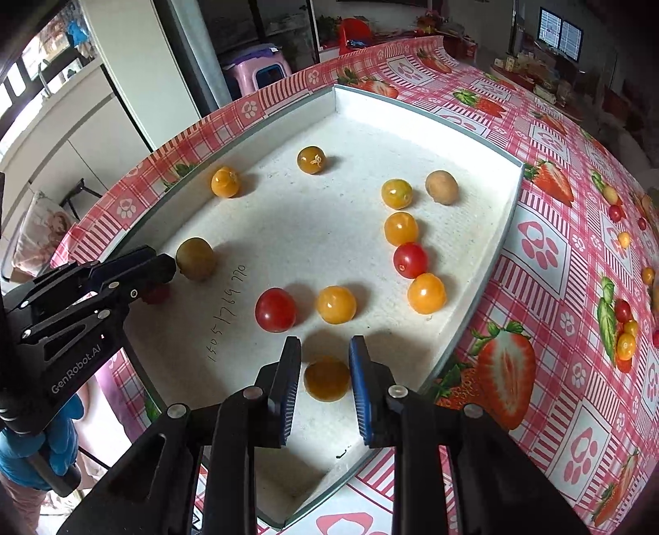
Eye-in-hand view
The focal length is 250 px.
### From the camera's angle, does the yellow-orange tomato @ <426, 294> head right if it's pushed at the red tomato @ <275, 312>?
no

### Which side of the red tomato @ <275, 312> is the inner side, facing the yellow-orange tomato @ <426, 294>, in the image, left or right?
right

